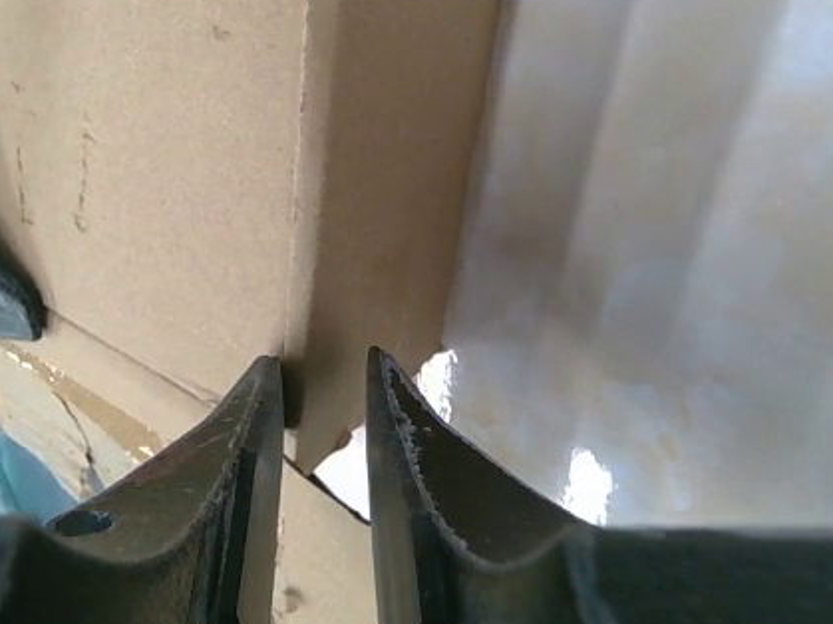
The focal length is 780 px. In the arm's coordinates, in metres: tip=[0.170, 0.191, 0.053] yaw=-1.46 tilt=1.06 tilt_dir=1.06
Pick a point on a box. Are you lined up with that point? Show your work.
Box: at (209, 72)
Going straight down, the gripper lands at: (328, 368)
Gap right in the picture ≈ -0.008 m
Gap up in the picture ≈ 0.055 m
Picture right, in the arm's axes = (cos(yaw), sin(yaw)) = (cos(-1.46), sin(-1.46)) = (0.111, -0.994)
Picture up, in the arm's axes = (-sin(yaw), cos(yaw)) = (0.994, 0.111)
Move = gap right × picture right + gap up × picture up = -0.008 × (0.111, -0.994) + 0.055 × (0.994, 0.111) = (0.054, 0.014) m
Goal = tip + move = (0.170, 0.191) + (0.054, 0.014) = (0.224, 0.205) m
Length of the move = √(0.054² + 0.014²) = 0.056 m
Lined up (within 0.02 m)? 0.056 ≥ 0.02, so no
